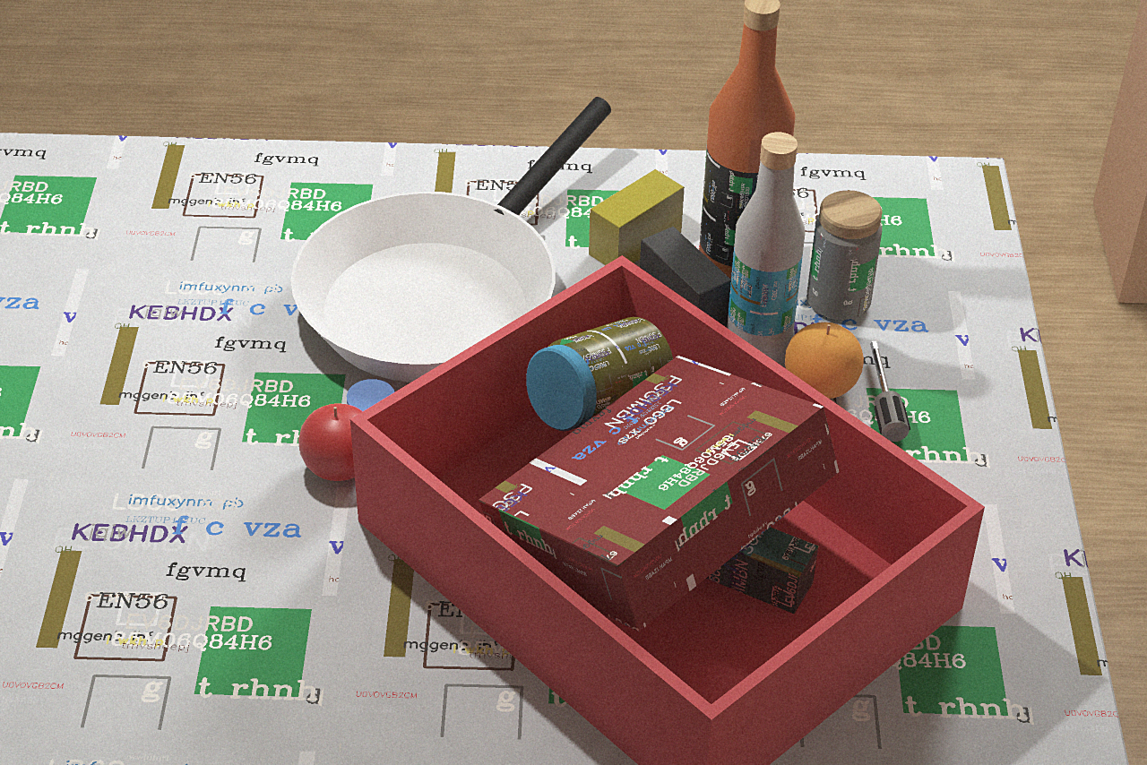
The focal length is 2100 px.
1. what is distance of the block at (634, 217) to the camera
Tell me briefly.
Roughly 1.96 metres from the viewpoint.
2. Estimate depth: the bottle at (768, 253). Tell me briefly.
About 1.80 metres.
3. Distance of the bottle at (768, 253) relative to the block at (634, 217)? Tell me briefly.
It's about 0.20 metres.
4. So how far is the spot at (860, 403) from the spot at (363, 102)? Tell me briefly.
~1.82 metres
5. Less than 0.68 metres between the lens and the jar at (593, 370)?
No.
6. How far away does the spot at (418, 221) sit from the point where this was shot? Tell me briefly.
I'd say 2.00 metres.
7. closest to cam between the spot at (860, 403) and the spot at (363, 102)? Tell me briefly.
The spot at (860, 403) is the nearer one.
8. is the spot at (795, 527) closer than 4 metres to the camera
Yes.
